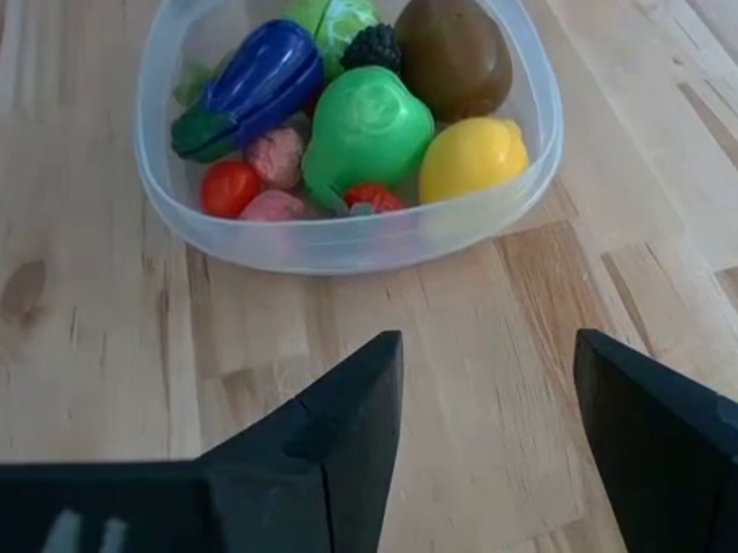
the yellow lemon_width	1 inch.
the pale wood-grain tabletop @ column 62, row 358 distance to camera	8 inches.
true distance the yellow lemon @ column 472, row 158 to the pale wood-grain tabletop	7 inches.
